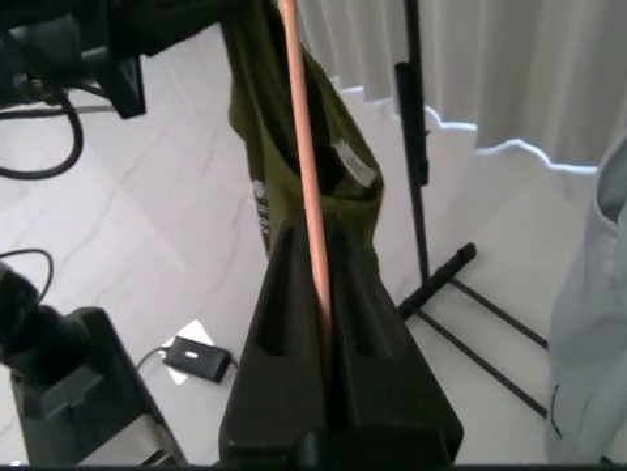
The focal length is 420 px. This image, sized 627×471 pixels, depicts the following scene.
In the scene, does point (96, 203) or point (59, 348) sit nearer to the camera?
point (59, 348)

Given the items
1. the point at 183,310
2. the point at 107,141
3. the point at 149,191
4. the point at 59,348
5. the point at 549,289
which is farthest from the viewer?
the point at 107,141

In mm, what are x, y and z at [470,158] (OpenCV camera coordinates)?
(566, -277, 1577)

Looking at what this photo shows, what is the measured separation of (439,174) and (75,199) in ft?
5.66

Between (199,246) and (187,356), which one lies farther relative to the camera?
(199,246)

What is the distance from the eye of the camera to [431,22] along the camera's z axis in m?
1.43

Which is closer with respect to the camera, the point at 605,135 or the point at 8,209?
the point at 605,135

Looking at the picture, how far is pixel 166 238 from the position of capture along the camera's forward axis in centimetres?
170.6

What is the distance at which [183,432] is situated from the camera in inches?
46.15

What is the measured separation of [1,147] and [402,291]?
8.991 feet

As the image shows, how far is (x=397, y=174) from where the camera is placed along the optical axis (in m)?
1.62

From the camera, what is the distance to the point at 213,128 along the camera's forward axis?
2.15 metres

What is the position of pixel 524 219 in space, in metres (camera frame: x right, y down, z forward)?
(0.652, -0.051, 1.364)

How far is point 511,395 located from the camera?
105.7 cm

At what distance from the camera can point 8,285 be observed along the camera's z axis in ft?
1.44

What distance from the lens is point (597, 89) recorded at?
3.850ft

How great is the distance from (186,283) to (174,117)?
3.943 feet

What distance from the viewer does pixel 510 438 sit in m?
1.00

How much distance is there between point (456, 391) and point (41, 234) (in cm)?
190.7

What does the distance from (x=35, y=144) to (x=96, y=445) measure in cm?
264.8

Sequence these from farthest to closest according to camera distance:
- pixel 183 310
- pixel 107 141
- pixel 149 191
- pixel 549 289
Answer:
pixel 107 141
pixel 149 191
pixel 183 310
pixel 549 289

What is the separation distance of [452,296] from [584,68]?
694 millimetres

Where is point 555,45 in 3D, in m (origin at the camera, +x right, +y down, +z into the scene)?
(0.652, -0.514, 1.188)
